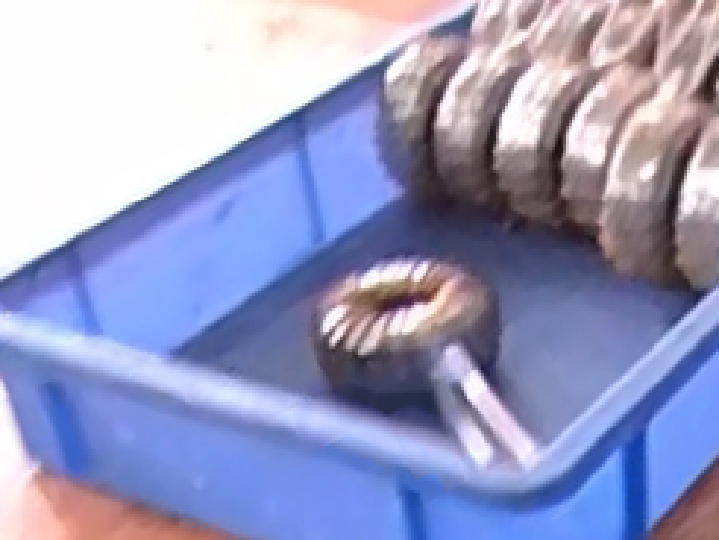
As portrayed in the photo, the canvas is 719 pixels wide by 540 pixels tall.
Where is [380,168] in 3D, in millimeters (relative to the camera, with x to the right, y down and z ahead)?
(10, -50, 910)

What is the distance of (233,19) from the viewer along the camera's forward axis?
1.221m

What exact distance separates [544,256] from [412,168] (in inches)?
3.81

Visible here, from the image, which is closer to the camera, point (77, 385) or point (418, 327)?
point (77, 385)

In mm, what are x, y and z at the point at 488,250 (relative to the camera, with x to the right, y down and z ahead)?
(63, -9, 888)

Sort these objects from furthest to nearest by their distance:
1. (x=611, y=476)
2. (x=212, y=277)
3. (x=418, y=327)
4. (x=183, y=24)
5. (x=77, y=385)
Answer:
(x=183, y=24) > (x=212, y=277) > (x=418, y=327) > (x=77, y=385) > (x=611, y=476)

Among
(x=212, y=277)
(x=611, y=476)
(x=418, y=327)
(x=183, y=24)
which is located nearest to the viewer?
(x=611, y=476)

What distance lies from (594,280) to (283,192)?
15.6cm

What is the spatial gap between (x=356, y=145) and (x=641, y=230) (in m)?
0.168

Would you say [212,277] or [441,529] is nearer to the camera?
[441,529]

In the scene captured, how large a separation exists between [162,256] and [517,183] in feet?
0.559

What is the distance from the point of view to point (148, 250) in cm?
81.8

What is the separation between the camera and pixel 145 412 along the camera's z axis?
26.94 inches

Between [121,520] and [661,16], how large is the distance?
0.370 metres

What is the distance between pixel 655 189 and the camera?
0.793 m

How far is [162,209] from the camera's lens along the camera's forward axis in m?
0.825

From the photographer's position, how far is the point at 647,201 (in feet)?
2.606

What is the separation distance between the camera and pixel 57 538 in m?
0.740

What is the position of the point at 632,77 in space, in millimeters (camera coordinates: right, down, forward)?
(127, -90, 849)

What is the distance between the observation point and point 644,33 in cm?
89.1

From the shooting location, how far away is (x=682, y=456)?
0.665 meters

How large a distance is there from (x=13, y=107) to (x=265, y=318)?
416 millimetres

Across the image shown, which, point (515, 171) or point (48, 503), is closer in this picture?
point (48, 503)
